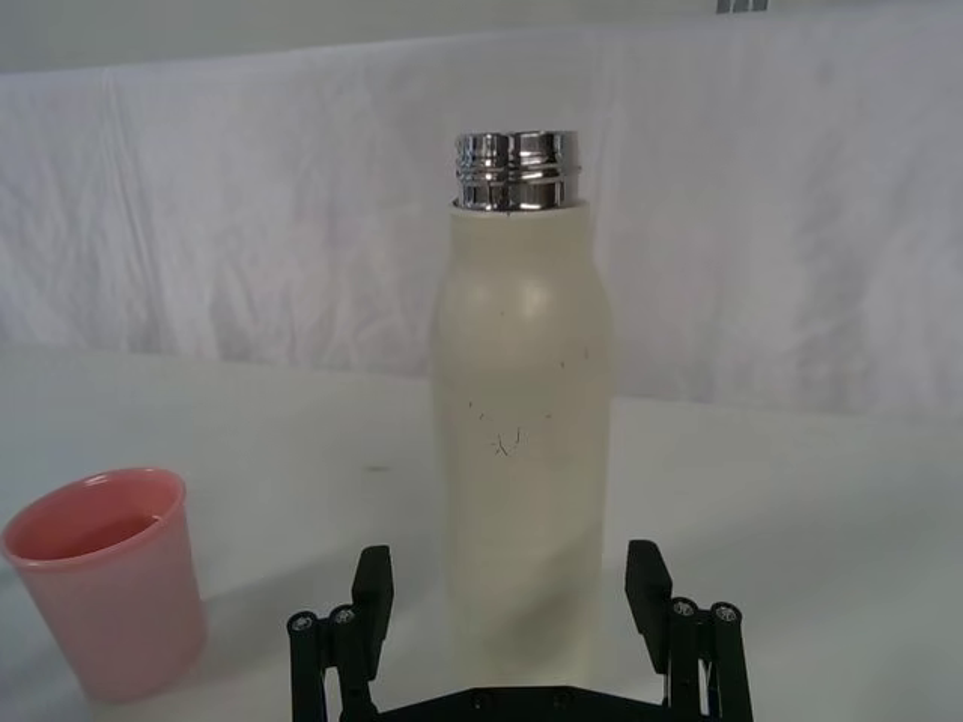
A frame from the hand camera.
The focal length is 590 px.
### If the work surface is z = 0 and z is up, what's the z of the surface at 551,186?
Approx. 209 mm.

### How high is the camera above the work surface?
Approx. 225 mm.

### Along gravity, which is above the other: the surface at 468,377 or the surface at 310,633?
The surface at 468,377.

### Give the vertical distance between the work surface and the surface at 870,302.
Approx. 77 mm.

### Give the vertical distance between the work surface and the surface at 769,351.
Approx. 28 mm.

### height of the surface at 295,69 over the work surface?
Approx. 289 mm.

